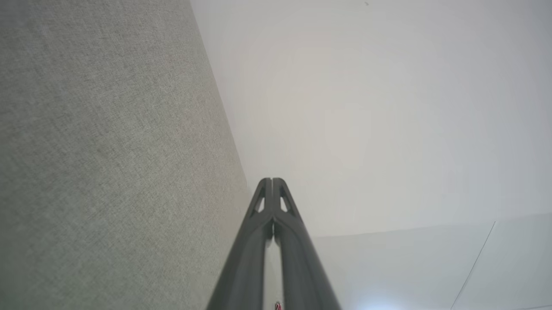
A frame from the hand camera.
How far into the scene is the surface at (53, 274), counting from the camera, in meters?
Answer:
0.117 m
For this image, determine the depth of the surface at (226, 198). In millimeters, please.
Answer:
341 mm
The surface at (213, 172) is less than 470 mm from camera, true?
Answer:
yep
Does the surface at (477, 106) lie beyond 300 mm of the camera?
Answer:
yep
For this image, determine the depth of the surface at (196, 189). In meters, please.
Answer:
0.262 m
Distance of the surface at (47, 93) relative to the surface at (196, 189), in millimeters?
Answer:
168 mm
